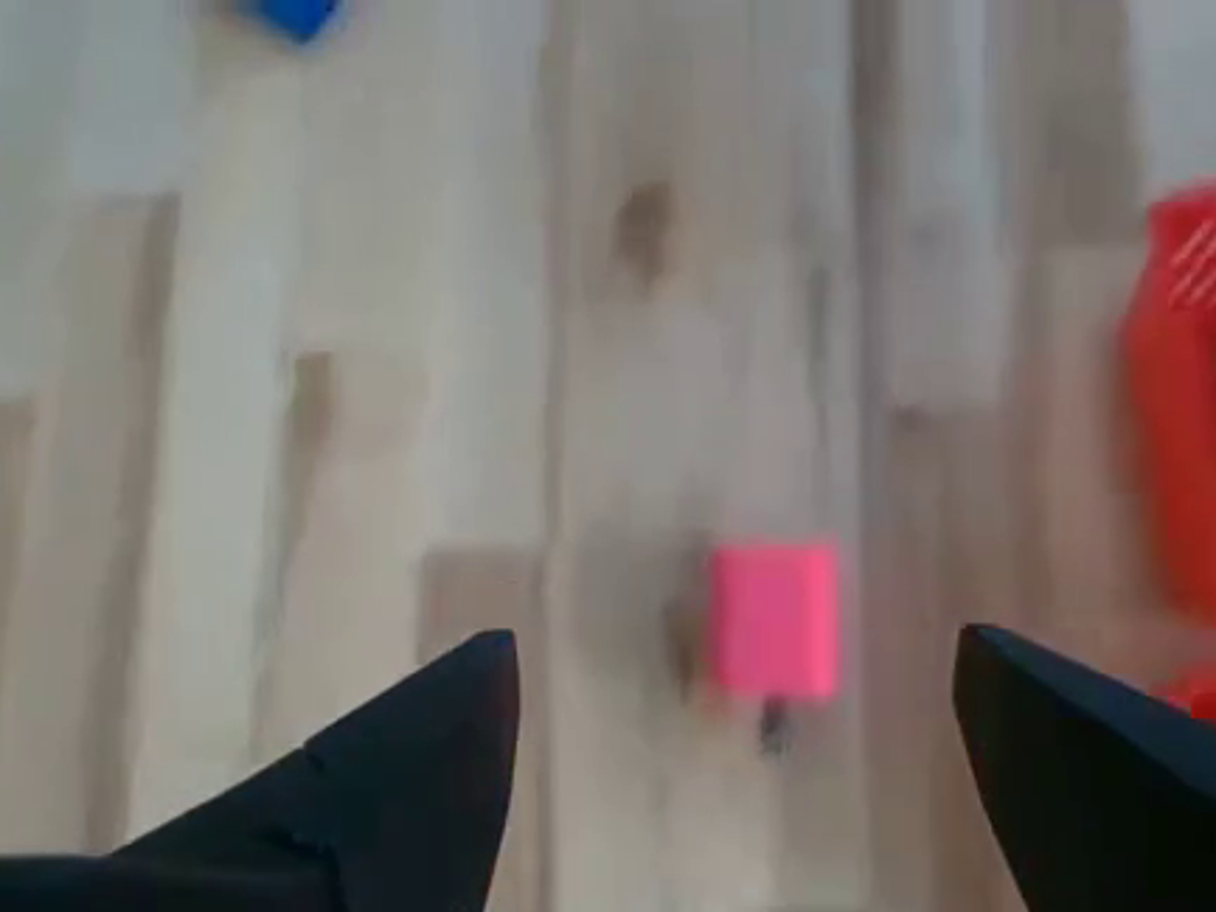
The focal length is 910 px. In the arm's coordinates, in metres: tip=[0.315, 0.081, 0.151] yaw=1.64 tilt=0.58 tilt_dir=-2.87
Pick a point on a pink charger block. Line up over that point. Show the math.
Pink charger block: at (773, 579)
Spot straight below the gripper: (777, 681)
Error right in the image ≈ 0.000 m
Error up in the image ≈ 0.026 m
Image right, in the arm's axes = (cos(yaw), sin(yaw)) = (cos(1.64), sin(1.64)) = (-0.069, 0.998)
Image up, in the arm's axes = (-sin(yaw), cos(yaw)) = (-0.998, -0.069)
Move = error right × image right + error up × image up = 0.000 × (-0.069, 0.998) + 0.026 × (-0.998, -0.069) = (-0.026, -0.002) m
Goal = tip + move = (0.315, 0.081) + (-0.026, -0.002) = (0.289, 0.079) m
Distance to move = √((-0.026)² + (-0.002)²) = 0.026 m
Lined up to begin with (within 0.02 m)? 0.026 ≥ 0.02, so no
